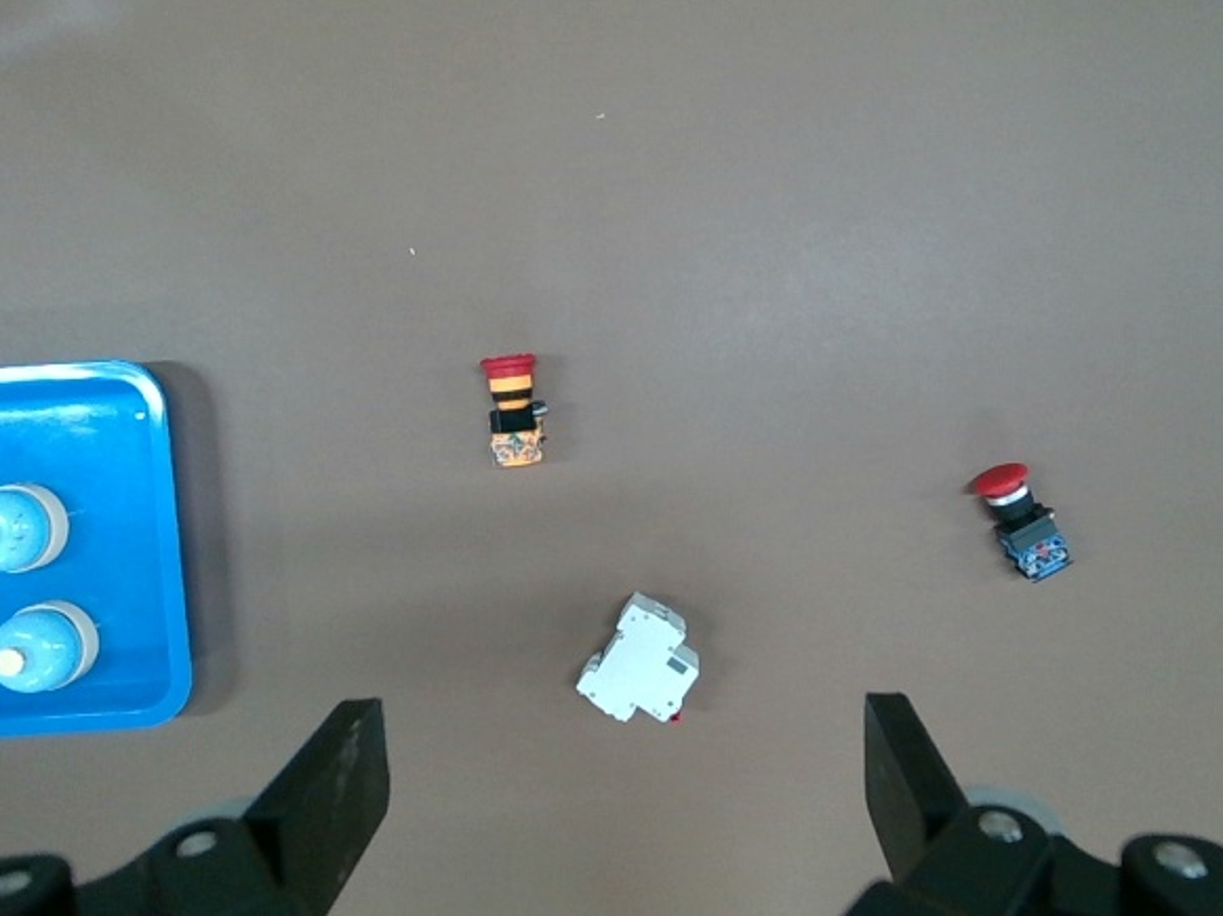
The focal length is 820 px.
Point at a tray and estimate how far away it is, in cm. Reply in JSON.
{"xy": [81, 426], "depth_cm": 59.8}
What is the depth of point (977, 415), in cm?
58.8
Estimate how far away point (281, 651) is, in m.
0.607
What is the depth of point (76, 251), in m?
0.593
